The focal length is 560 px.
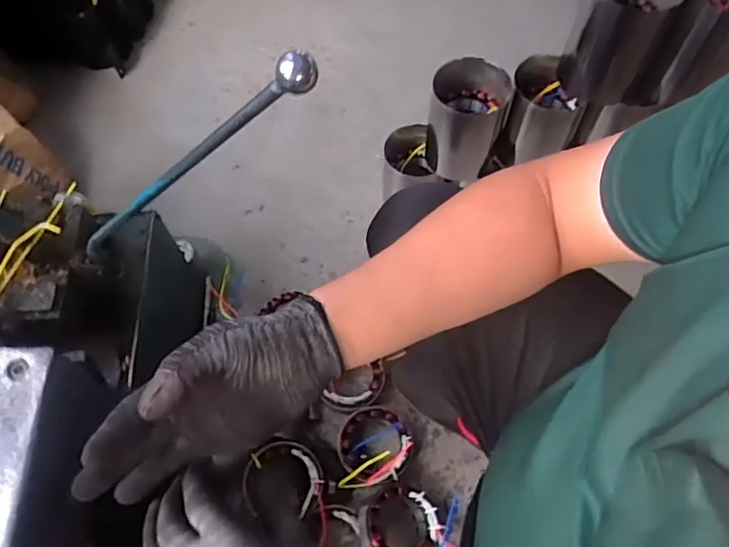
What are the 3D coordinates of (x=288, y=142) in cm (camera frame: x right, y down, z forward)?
(-16.2, -27.9, 119.9)

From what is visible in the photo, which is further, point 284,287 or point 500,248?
point 284,287

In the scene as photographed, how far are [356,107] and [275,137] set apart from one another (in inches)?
7.69

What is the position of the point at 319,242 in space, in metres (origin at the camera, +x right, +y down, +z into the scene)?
(-0.089, -0.061, 1.102)

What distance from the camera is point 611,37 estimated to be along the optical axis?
0.753m

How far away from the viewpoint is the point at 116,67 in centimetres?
131.0

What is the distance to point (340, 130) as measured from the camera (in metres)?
1.248

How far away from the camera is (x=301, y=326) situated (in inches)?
15.69

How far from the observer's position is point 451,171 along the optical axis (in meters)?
0.955

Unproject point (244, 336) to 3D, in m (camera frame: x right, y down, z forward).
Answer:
(-0.078, 0.041, 0.368)

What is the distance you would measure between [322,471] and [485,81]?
0.669 meters

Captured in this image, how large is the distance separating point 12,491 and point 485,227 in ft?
1.497

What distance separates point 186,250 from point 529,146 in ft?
1.988

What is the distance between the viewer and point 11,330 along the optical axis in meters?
0.655

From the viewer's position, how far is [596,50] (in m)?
0.785

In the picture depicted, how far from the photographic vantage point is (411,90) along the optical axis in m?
1.347

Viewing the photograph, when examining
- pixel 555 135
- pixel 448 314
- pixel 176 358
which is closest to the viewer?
pixel 176 358

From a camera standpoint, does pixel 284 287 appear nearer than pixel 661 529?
No

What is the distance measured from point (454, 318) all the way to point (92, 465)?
283 millimetres

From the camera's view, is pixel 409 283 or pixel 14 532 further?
pixel 14 532

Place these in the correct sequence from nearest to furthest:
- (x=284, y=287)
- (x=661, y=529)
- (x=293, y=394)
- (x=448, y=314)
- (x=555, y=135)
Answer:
(x=661, y=529)
(x=293, y=394)
(x=448, y=314)
(x=555, y=135)
(x=284, y=287)

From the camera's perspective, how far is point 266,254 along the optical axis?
3.534 ft

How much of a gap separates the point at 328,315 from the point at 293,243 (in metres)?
0.691
